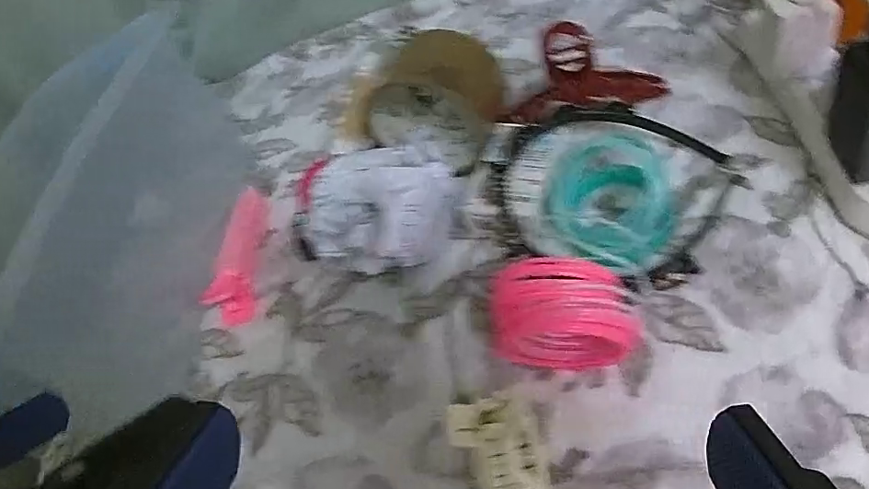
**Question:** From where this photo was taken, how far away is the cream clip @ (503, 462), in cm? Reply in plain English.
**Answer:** The distance between the lens and the cream clip @ (503, 462) is 23.5 centimeters.

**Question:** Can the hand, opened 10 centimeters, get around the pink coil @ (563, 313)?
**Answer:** Yes

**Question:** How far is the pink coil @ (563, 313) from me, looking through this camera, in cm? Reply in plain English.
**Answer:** Along the camera's viewing axis, the pink coil @ (563, 313) is 23.3 centimeters out.

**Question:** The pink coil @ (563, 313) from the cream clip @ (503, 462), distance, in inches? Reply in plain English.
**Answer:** Straight-line distance, the pink coil @ (563, 313) to the cream clip @ (503, 462): 2.8 inches.

